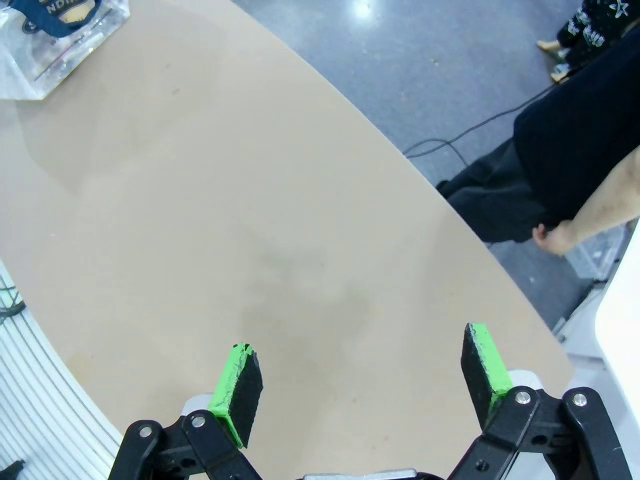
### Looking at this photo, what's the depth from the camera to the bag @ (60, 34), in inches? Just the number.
15.8

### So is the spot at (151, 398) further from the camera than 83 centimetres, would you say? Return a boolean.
False

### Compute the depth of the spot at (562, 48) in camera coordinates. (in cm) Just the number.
165.7

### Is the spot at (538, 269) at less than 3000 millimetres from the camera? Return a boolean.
True

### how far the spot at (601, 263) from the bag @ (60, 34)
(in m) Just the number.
2.294

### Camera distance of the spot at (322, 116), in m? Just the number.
0.526

